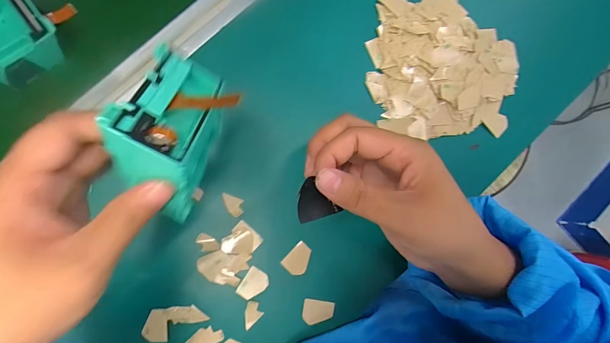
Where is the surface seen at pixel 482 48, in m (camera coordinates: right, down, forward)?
(0.182, -0.126, 0.335)

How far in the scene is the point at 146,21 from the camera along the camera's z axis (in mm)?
371

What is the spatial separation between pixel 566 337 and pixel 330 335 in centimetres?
18.3

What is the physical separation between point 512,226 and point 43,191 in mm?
282

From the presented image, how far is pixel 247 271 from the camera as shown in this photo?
0.314 m

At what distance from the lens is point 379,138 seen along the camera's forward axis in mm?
205

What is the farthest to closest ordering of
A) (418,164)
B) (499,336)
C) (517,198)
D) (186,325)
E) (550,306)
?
(517,198), (186,325), (499,336), (550,306), (418,164)

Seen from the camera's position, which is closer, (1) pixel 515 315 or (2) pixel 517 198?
(1) pixel 515 315

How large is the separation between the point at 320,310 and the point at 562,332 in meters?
0.189

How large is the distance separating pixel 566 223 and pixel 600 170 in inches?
9.75

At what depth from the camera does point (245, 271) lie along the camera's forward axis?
1.028 ft

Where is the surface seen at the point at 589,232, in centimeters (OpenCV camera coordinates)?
(87.5, 18.9, 100.4)

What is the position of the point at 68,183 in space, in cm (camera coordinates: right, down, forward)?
(-12.2, 0.6, 16.8)

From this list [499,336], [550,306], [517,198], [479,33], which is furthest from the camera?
[517,198]

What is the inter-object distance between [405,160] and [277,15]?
22.3 centimetres

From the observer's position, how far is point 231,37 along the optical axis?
328 millimetres

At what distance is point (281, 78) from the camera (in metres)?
0.337

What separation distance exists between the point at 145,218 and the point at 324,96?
0.216m

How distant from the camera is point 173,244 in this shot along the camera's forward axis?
307mm

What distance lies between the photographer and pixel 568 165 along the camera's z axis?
1.112 meters

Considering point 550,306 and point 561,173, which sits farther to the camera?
point 561,173

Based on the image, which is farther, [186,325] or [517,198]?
[517,198]

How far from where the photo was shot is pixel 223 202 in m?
0.315
